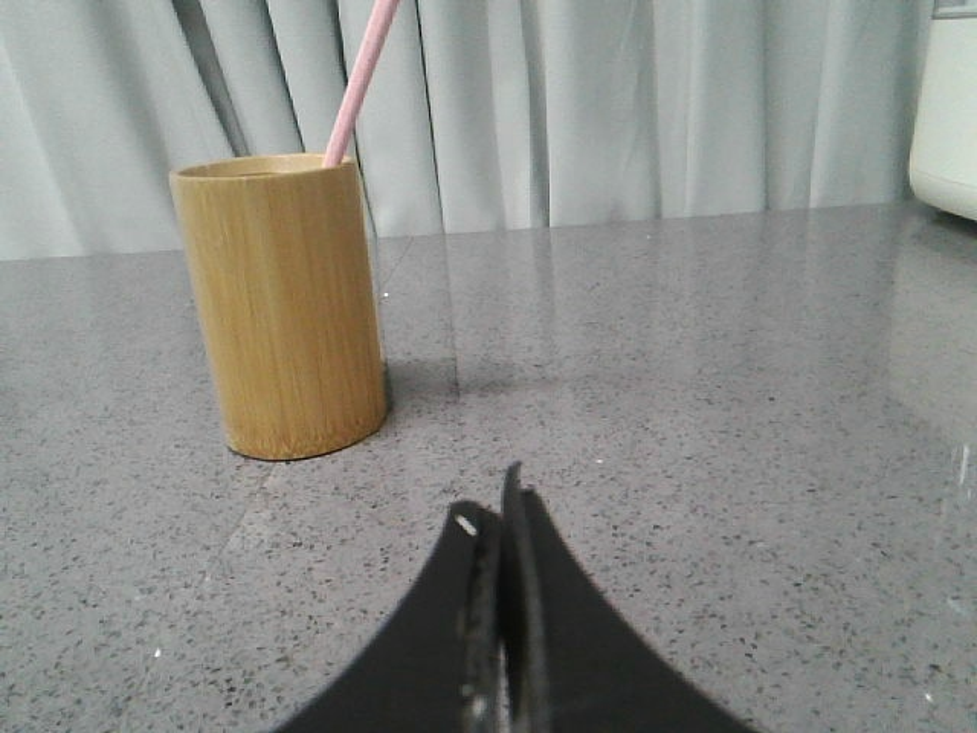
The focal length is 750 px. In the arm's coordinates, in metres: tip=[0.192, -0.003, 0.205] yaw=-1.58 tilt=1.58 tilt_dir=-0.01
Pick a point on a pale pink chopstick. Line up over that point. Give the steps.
Pale pink chopstick: pixel (354, 87)
Where the gripper would land: below the picture
Offset right in the picture: about -0.050 m
Offset up in the picture: about 0.232 m
Picture right, in the arm's axes = (cos(yaw), sin(yaw)) = (cos(-1.58), sin(-1.58)) = (-0.009, -1.000)
Picture up, in the arm's axes = (-sin(yaw), cos(yaw)) = (1.000, -0.009)
Move = offset right * picture right + offset up * picture up = -0.050 * (-0.009, -1.000) + 0.232 * (1.000, -0.009) = (0.232, 0.048) m
Target = tip + move = (0.192, -0.003) + (0.232, 0.048) = (0.424, 0.045) m
Length of the move = sqrt(0.232^2 + 0.048^2) = 0.237 m
Lined up to begin with (within 0.02 m)? 0.237 >= 0.02, so no
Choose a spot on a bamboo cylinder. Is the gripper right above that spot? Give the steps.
Bamboo cylinder: pixel (272, 222)
Where the gripper would land: below the picture
Offset right in the picture: about -0.090 m
Offset up in the picture: about 0.212 m
Picture right, in the arm's axes = (cos(yaw), sin(yaw)) = (cos(-1.58), sin(-1.58)) = (-0.009, -1.000)
Picture up, in the arm's axes = (-sin(yaw), cos(yaw)) = (1.000, -0.009)
Move = offset right * picture right + offset up * picture up = -0.090 * (-0.009, -1.000) + 0.212 * (1.000, -0.009) = (0.213, 0.088) m
Target = tip + move = (0.192, -0.003) + (0.213, 0.088) = (0.405, 0.085) m
Length of the move = sqrt(0.213^2 + 0.088^2) = 0.230 m
Lined up (within 0.02 m)? 0.230 >= 0.02, so no
